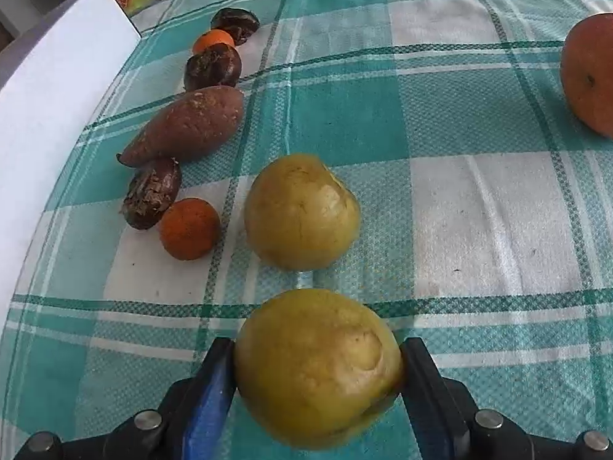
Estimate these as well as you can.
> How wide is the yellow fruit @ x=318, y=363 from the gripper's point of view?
4.7 cm
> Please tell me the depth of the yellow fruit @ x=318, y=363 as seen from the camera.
9.5 cm
